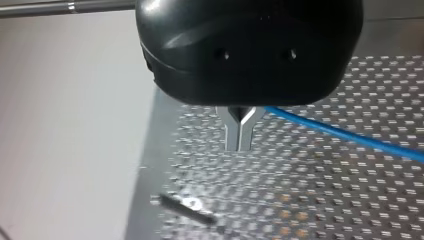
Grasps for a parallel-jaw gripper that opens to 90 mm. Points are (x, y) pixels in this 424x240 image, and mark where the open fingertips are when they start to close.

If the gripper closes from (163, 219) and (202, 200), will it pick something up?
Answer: Yes

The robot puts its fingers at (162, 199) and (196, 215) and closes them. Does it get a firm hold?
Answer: No

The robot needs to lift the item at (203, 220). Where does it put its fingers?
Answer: [[176, 222], [188, 196]]

